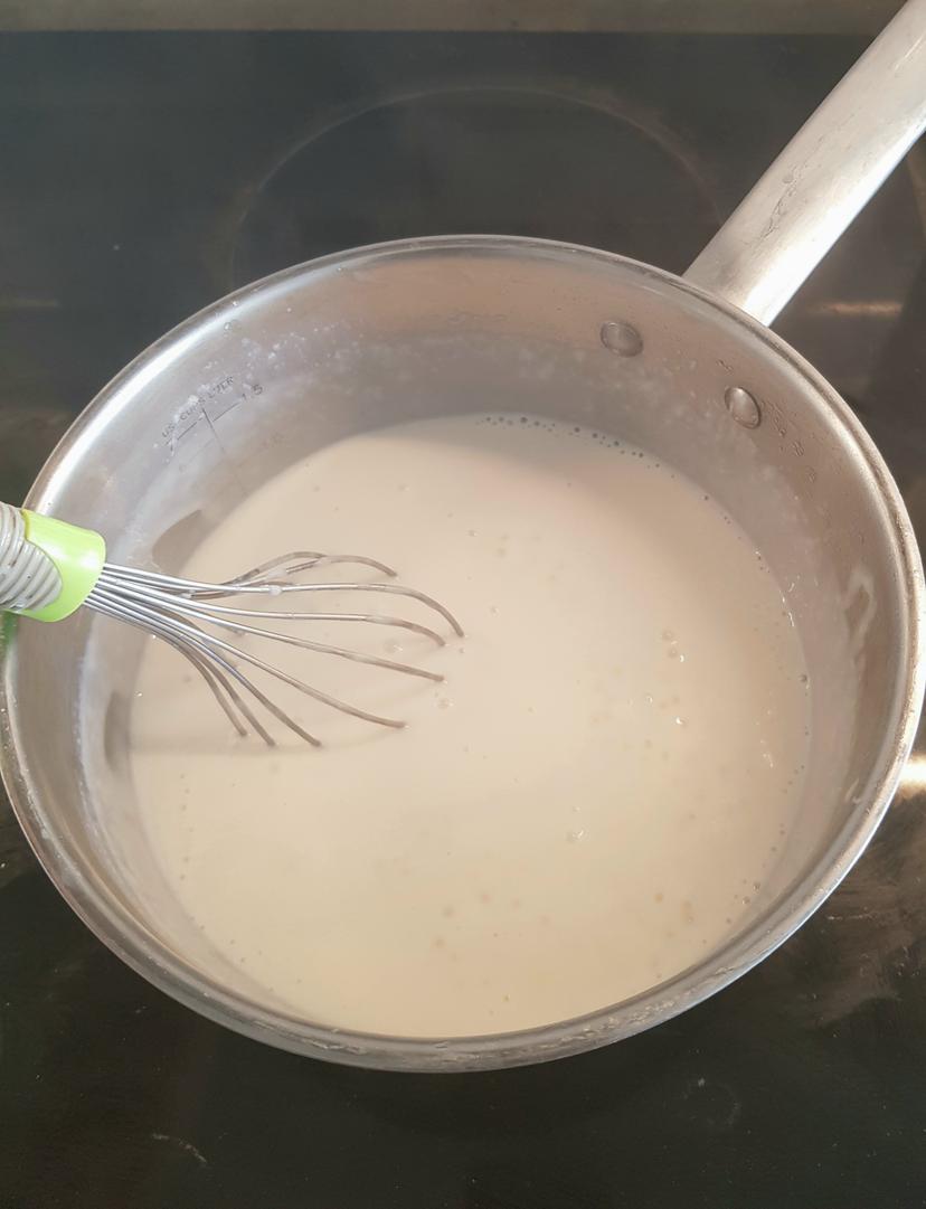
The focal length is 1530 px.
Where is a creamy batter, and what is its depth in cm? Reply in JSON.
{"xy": [499, 759], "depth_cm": 40.0}
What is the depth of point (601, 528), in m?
0.436
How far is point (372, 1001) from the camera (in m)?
0.368
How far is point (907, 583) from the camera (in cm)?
33.7
